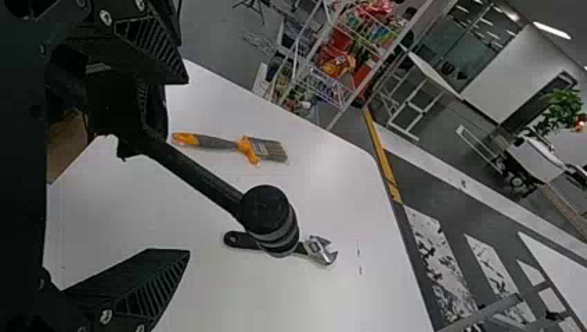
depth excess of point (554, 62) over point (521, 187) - 1.8 metres
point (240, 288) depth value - 0.4 metres
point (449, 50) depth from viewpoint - 6.9 metres
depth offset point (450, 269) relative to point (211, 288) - 1.7 metres
